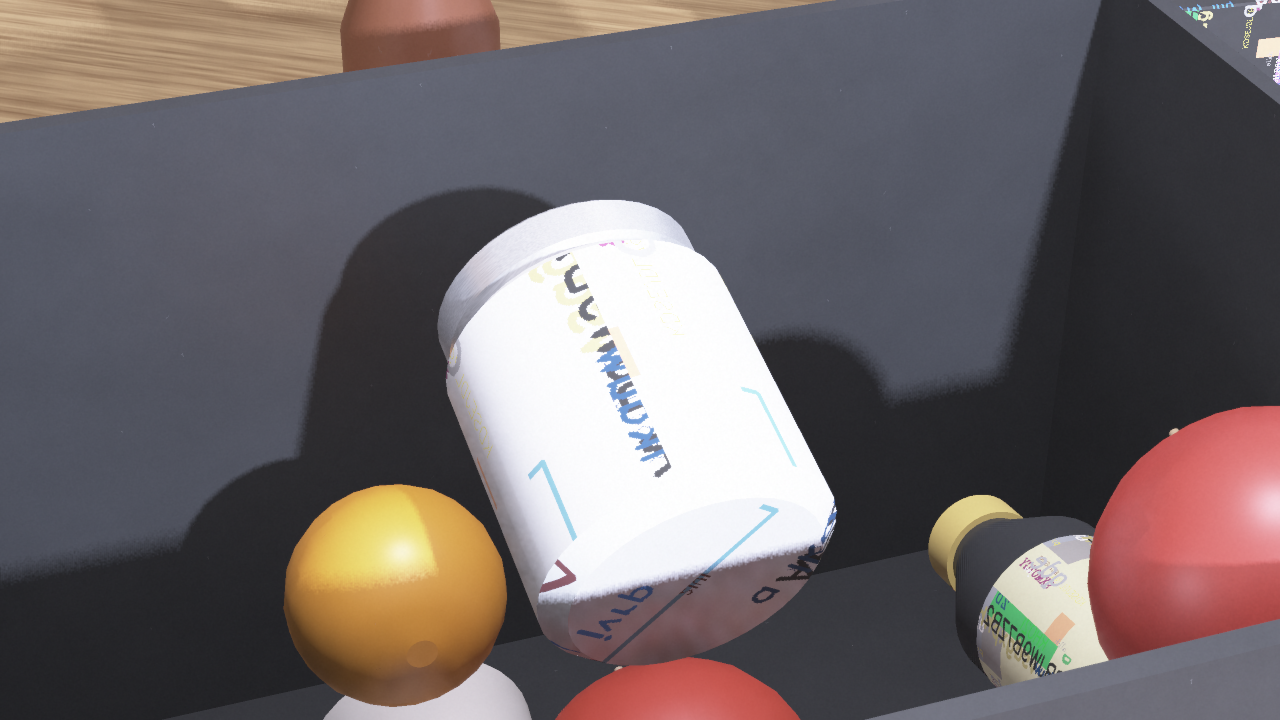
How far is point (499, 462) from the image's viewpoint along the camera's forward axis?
57.6 centimetres

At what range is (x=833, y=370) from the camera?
0.76 metres

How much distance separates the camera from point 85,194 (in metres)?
0.63

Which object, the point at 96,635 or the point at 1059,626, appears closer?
the point at 1059,626

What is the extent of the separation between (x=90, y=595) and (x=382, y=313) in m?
0.13

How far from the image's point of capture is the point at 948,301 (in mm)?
760

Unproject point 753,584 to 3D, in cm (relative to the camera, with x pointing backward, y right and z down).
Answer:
(-58.1, 2.9, 5.7)

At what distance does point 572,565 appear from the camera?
0.55 metres

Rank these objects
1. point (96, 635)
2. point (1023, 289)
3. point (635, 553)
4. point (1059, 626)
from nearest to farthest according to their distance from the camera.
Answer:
point (635, 553) < point (1059, 626) < point (96, 635) < point (1023, 289)

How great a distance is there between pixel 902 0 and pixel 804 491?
0.20 metres

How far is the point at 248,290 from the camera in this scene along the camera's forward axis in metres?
0.67

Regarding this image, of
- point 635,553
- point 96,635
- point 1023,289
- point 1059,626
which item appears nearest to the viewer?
point 635,553

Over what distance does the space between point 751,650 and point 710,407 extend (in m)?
0.23

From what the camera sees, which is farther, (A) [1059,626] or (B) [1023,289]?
(B) [1023,289]

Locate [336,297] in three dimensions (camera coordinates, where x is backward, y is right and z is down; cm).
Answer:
(-67.9, -9.0, -1.9)

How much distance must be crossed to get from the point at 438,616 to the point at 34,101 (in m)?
0.58

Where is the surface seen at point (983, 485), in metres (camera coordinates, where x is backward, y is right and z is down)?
(-0.811, 0.121, 0.044)

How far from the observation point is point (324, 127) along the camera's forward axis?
25.52 inches

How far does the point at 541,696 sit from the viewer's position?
0.75 meters

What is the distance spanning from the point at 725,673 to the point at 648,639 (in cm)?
2.4

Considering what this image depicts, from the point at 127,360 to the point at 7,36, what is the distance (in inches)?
21.94

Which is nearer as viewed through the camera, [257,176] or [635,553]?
[635,553]

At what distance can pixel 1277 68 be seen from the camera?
0.83 metres
